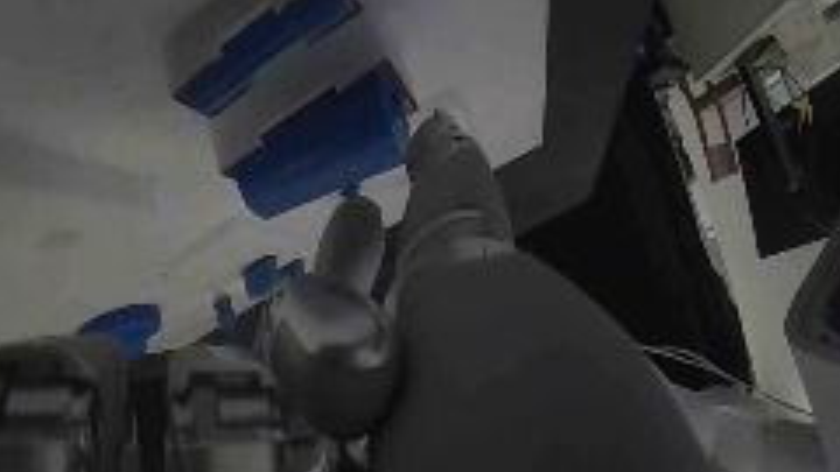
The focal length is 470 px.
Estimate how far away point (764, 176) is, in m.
1.16
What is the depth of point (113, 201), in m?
0.15
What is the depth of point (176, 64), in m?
0.12
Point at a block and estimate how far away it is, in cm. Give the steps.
Position in the image: (316, 141)
Edge pixels: (240, 191), (409, 106)
Size in pixels = sqrt((409 - 240)**2 + (191 - 106)**2) = 189 px
Physical size ~ 6.3 cm
Depth = focal length * physical size / size in pixels = 470 * 6.3 / 189 = 15.7 cm
